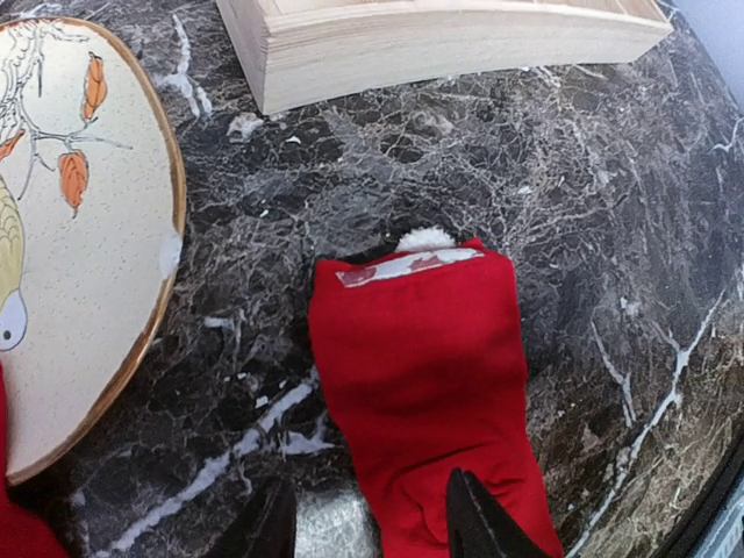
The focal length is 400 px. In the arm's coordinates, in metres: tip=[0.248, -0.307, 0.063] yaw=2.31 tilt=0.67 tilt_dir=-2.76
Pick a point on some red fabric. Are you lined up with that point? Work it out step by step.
Red fabric: pixel (422, 366)
Spot straight below the gripper: (331, 447)
Error right in the picture ≈ 0.030 m
Error up in the picture ≈ 0.030 m
Picture right, in the arm's axes = (cos(yaw), sin(yaw)) = (cos(2.31), sin(2.31)) = (-0.674, 0.739)
Picture up, in the arm's axes = (-sin(yaw), cos(yaw)) = (-0.739, -0.674)
Move = error right × picture right + error up × picture up = 0.030 × (-0.674, 0.739) + 0.030 × (-0.739, -0.674) = (-0.042, 0.002) m
Target = tip + move = (0.248, -0.307) + (-0.042, 0.002) = (0.206, -0.305) m
Length of the move = √((-0.042)² + 0.002²) = 0.042 m
Lined up (within 0.02 m)? 0.042 ≥ 0.02, so no
